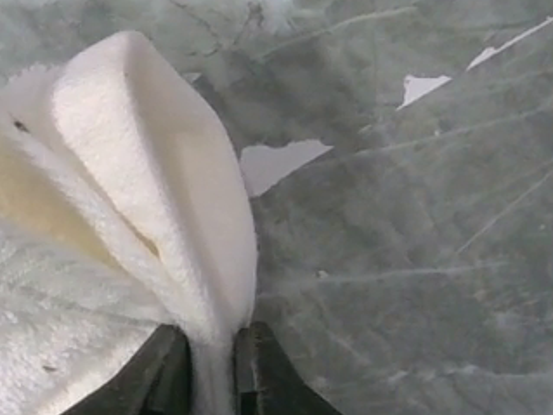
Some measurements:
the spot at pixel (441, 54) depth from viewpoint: 16.4cm
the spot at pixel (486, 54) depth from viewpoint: 16.3cm
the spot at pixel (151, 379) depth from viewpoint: 10.5cm
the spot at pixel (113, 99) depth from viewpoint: 13.2cm
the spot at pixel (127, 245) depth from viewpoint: 13.5cm
